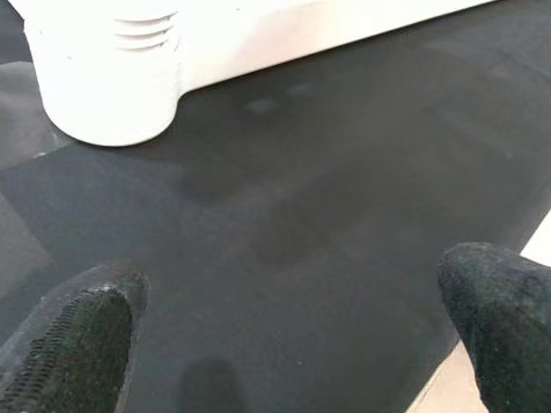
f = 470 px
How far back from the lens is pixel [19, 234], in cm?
15.5 cm

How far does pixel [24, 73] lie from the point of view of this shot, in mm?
204 mm

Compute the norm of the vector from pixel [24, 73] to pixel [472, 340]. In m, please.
0.206 m

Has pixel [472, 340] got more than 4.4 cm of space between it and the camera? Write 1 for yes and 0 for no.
1

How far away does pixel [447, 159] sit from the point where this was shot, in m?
0.251 m

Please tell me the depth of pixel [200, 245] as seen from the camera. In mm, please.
173 mm

